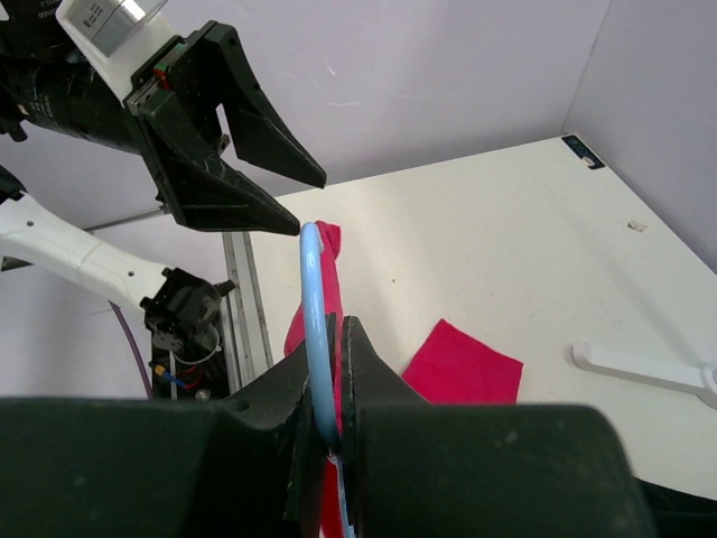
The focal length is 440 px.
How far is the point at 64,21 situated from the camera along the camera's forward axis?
0.714 feet

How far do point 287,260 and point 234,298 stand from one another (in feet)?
0.347

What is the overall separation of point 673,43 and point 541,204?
30.3 centimetres

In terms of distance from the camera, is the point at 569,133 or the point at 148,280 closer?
the point at 148,280

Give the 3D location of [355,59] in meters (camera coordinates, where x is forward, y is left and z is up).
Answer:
(0.700, 0.005, 0.345)

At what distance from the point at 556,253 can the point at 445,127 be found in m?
0.327

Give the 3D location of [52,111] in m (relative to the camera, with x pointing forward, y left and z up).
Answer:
(0.287, 0.203, 0.108)

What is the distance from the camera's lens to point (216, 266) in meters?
0.728

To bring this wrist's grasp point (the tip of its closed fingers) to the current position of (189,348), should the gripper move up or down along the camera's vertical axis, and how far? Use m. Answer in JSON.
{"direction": "down", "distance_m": 0.078}

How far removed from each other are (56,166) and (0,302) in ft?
0.780

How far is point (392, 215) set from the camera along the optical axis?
2.585 feet

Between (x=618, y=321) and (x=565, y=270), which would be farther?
(x=565, y=270)

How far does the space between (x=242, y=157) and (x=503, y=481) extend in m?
0.340

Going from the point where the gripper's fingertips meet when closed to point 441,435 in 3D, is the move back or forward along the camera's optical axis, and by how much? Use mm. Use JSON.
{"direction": "back", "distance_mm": 118}

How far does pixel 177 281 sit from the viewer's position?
52.5 centimetres

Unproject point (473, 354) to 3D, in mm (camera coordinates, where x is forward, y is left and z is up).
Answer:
(613, -160, -111)

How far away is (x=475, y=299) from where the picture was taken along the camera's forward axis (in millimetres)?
674

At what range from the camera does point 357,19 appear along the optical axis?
25.69 inches

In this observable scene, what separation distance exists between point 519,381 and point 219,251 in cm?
51.4

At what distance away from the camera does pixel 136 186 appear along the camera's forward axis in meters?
0.756

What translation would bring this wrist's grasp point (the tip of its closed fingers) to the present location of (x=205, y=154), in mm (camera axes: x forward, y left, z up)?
(117, 87, 91)

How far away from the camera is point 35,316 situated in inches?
26.80

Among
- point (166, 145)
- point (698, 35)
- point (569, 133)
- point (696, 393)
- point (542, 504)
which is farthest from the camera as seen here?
point (569, 133)

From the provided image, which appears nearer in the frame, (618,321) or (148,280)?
(148,280)

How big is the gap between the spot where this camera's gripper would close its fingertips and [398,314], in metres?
0.519

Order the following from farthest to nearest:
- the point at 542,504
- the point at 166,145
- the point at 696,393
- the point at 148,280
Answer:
the point at 696,393 > the point at 148,280 > the point at 166,145 > the point at 542,504

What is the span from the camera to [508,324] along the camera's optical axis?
64.6 cm
